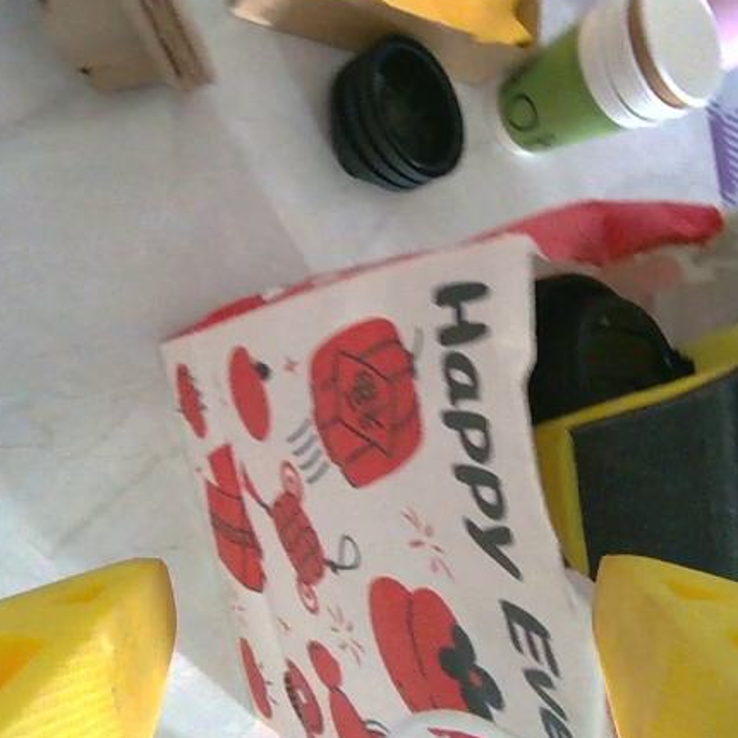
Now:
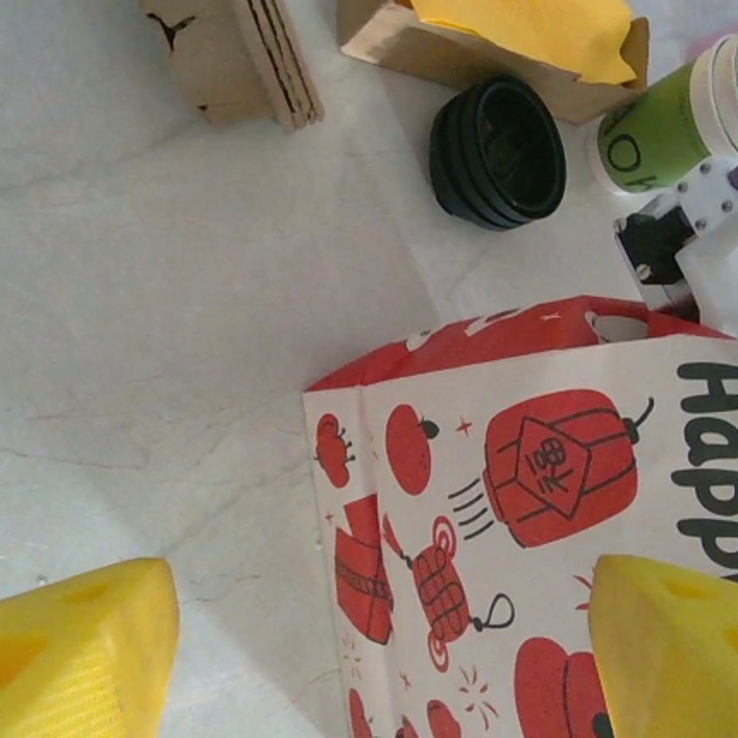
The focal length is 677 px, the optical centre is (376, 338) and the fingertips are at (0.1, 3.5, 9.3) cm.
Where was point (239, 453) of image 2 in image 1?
[146, 424]
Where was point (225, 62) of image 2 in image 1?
[102, 21]
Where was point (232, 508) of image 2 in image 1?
[144, 482]
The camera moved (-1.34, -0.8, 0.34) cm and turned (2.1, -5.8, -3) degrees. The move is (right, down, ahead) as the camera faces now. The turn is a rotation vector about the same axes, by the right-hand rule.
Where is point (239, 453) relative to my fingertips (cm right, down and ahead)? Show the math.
Same point in image 1: (146, 424)
Lens distortion: small
Without the rotation = (146, 424) rotated by (-2.1, 5.8, 3) degrees = (215, 436)
Disparity in x = 215 - 239 = -24 px
Pixels from centre = 215 - 376 = -161 px
Depth = (focal length * move right - pixels from centre * move ahead) / disparity = (677 * (-1.34) - (-161) * 0.34) / (-24) = (-907.18 - (-54.74)) / (-24) = -852.44 / (-24) = 35.5 cm
Right of the camera = (x - centre x) * depth / focal length = (239 - 376) * 35.5 / 677 = -7.2 cm
Down from the camera = (y - centre y) * depth / focal length = (453 - 338) * 35.5 / 677 = 6.0 cm
From the fingertips = (right, down, depth) - fingertips = (-7.2, 6.0, 35.5) - (0.1, 3.5, 9.3) = (-7.3, 2.5, 26.2) cm
Between the fingers? no
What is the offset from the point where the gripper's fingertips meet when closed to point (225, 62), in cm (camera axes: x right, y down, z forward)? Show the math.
Same point in image 1: (102, 21)
Lens distortion: small, but the point shifts too little to triangulate reliably
Depth by eye: about 28.8 cm
Right of the camera = (x - centre x) * depth / focal length = (225 - 376) * 28.8 / 677 = -6.4 cm
Down from the camera = (y - centre y) * depth / focal length = (62 - 338) * 28.8 / 677 = -11.7 cm
From the fingertips = (right, down, depth) - fingertips = (-6.4, -11.7, 28.8) - (0.1, 3.5, 9.3) = (-6.5, -15.2, 19.5) cm
Between the fingers? no
